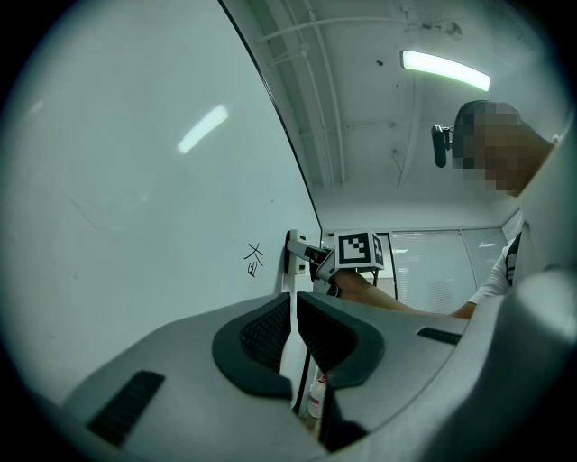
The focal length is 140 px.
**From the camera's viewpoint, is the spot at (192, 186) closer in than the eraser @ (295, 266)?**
yes

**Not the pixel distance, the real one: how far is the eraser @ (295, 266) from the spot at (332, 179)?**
Approximately 2.221 metres.

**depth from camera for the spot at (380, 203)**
Roughly 2.054 metres.

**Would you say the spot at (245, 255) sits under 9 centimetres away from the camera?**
no

